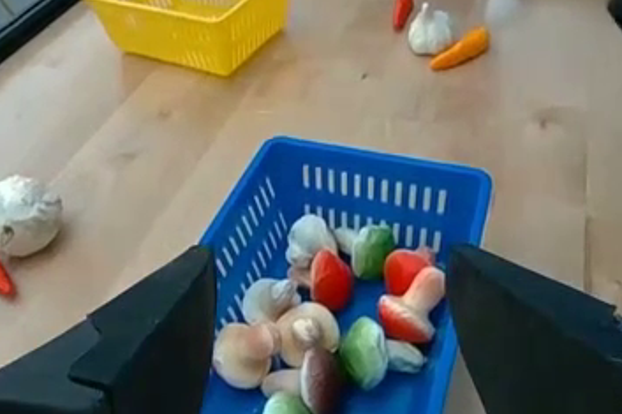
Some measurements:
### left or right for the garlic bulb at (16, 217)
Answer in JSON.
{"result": "left"}

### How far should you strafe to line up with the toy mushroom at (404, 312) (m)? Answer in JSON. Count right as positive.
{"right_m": 0.044}

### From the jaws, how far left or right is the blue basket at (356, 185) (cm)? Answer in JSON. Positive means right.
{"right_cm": 2.9}

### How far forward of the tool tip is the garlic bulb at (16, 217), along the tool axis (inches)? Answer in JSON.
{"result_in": 7.6}

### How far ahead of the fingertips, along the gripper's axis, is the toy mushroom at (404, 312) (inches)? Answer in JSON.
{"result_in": 4.6}

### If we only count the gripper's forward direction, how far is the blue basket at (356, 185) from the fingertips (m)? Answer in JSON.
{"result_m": 0.175}

